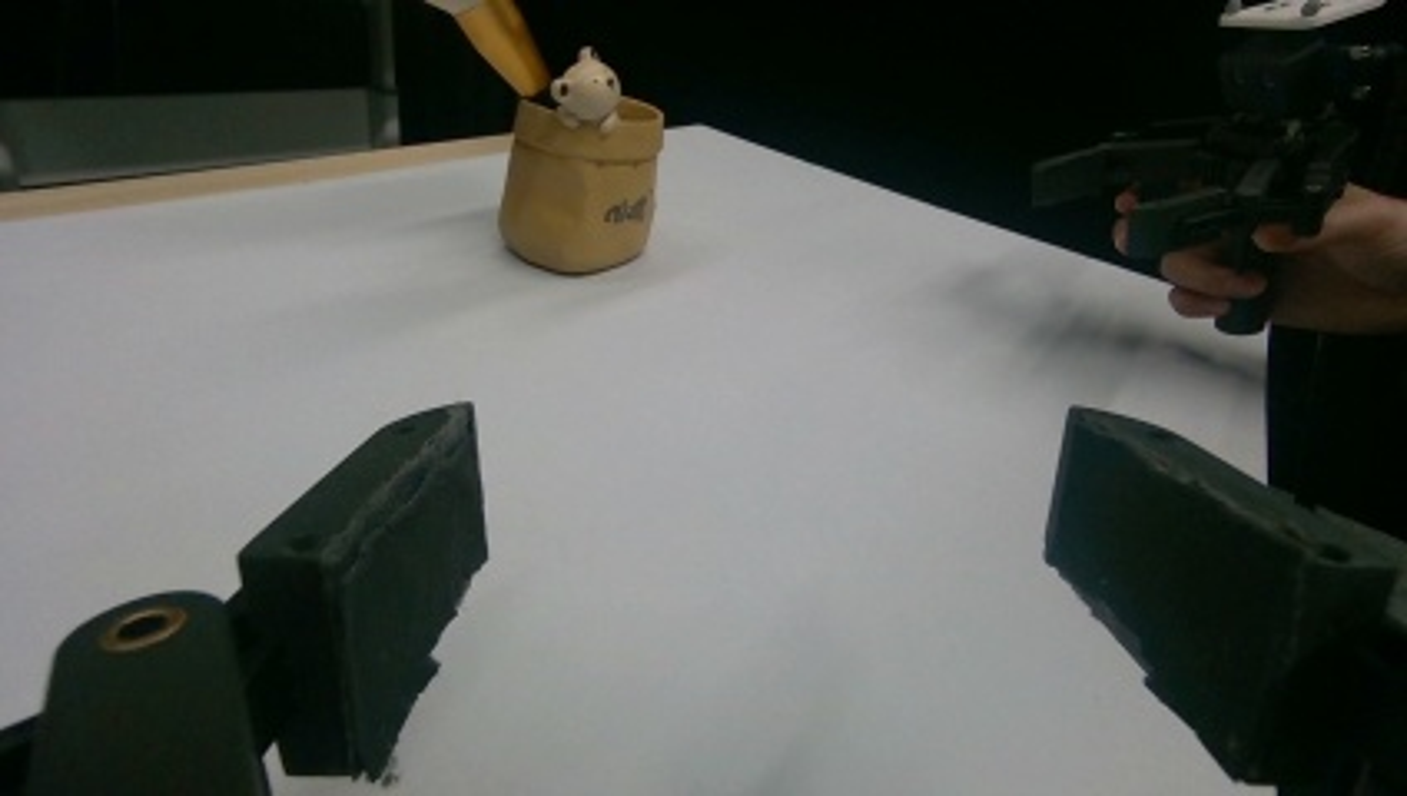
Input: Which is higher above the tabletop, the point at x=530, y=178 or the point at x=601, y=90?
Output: The point at x=601, y=90
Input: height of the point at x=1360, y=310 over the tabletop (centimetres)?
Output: 5.6 centimetres
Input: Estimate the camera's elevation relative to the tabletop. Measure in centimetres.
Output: 16.3 centimetres
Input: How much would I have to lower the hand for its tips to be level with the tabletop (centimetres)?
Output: 9.7 centimetres
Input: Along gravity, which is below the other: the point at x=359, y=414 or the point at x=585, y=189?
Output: The point at x=359, y=414
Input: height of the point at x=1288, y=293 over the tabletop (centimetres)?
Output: 5.3 centimetres
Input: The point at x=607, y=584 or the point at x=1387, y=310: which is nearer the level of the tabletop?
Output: The point at x=607, y=584
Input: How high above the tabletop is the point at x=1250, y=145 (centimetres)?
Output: 12.2 centimetres
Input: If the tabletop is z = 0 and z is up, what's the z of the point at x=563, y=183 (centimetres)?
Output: 4.6 centimetres
